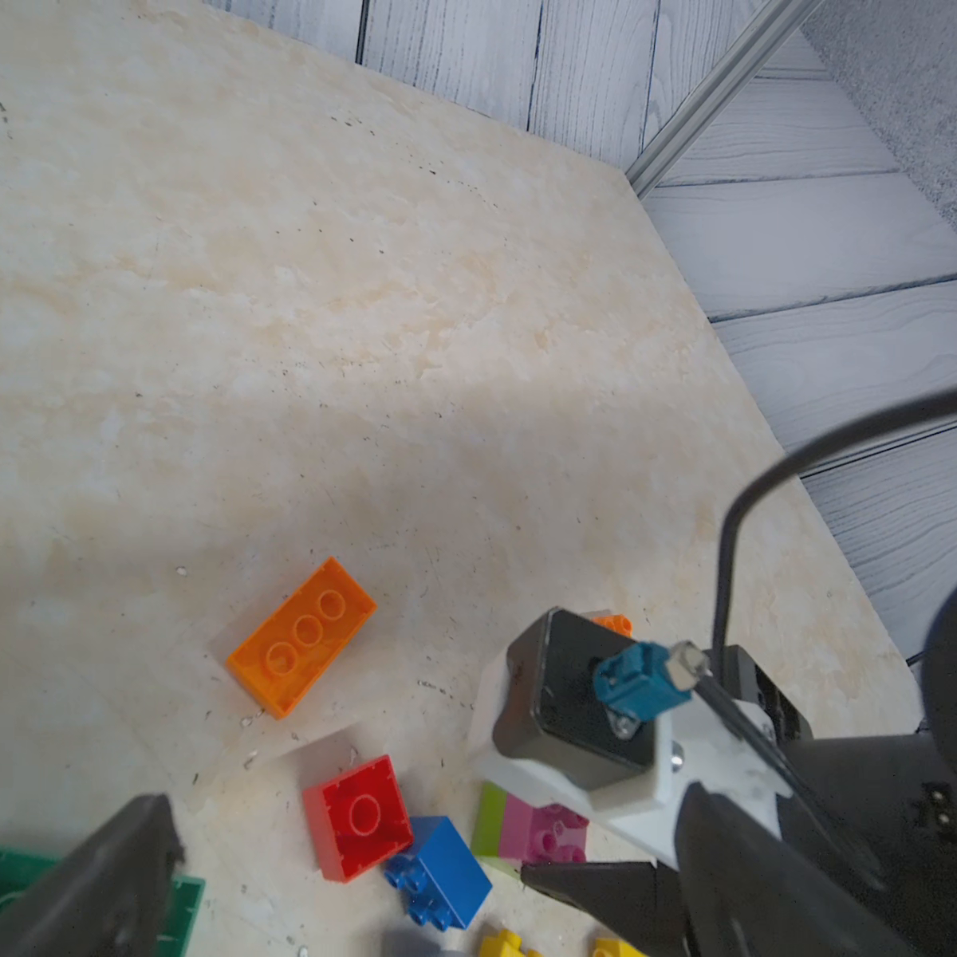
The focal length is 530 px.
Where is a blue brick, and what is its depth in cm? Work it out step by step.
Location: (435, 875)
Edge pixels: (404, 896), (470, 851)
Apparent span = √((470 − 404)² + (896 − 851)²) = 80 px
True span ≈ 3.0 cm
Distance from the camera = focal length × true span ÷ apparent span = 530 × 3.0 ÷ 80 = 19.9 cm
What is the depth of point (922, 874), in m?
0.123
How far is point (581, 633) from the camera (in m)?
0.137
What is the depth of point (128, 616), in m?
0.206
